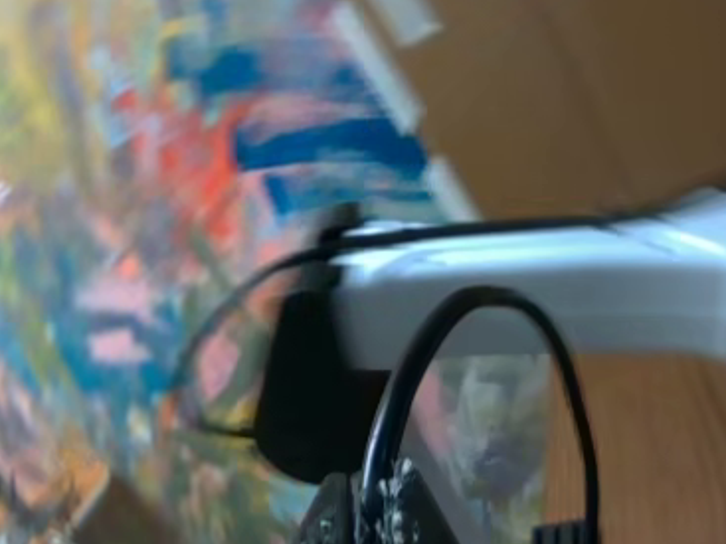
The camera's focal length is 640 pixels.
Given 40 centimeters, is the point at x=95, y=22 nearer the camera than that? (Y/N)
N

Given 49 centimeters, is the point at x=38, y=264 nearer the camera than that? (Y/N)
N

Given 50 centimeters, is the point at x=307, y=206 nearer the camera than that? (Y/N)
N

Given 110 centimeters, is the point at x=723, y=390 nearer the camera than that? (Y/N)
Y

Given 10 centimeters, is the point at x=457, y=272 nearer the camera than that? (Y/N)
N

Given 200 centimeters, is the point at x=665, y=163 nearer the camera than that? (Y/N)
Y

